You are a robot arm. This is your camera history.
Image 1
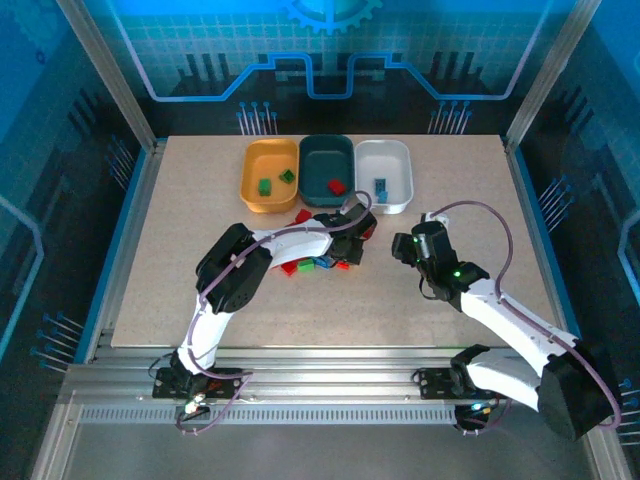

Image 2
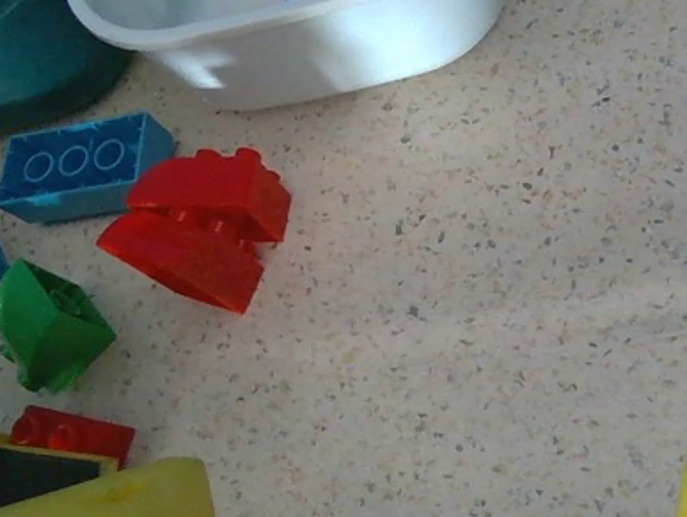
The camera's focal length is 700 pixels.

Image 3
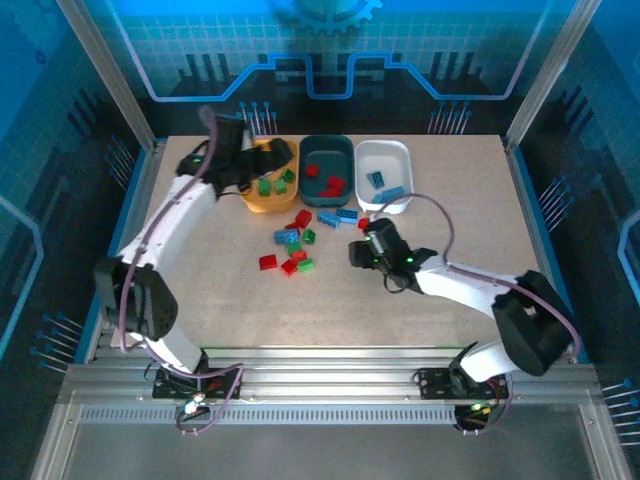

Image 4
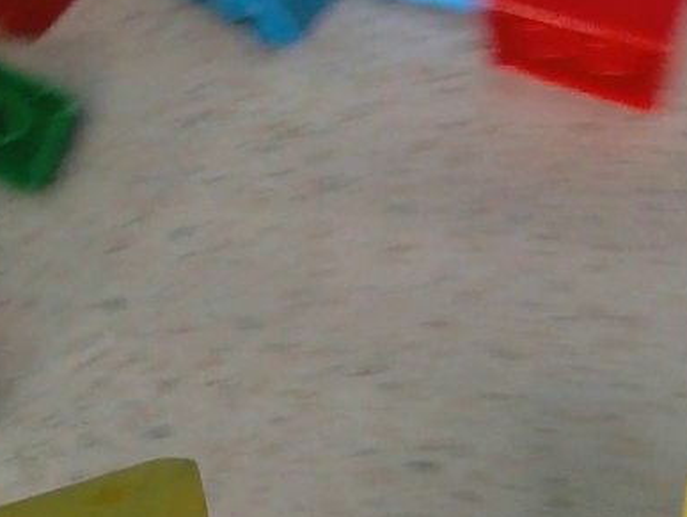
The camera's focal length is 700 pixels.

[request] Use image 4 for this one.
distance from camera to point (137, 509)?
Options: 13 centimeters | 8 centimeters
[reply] 8 centimeters
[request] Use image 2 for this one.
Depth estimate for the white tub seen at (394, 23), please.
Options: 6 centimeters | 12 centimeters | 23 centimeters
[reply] 23 centimeters
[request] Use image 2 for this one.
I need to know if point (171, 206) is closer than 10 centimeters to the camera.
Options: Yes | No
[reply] No
